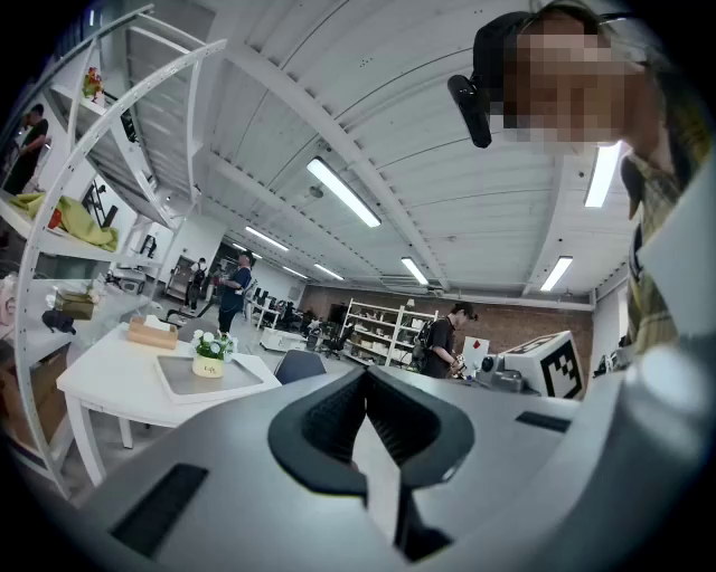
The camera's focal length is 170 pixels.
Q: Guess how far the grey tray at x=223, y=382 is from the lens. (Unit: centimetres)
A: 48.6 centimetres.
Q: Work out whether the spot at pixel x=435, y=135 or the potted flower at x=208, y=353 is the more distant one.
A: The spot at pixel x=435, y=135.
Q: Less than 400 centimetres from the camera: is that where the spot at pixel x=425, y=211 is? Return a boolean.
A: True
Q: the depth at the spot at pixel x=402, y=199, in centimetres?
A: 220.5 centimetres.
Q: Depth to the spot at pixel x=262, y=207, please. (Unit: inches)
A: 129.5 inches.
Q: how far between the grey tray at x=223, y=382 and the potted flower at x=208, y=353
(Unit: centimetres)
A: 12.9 centimetres.
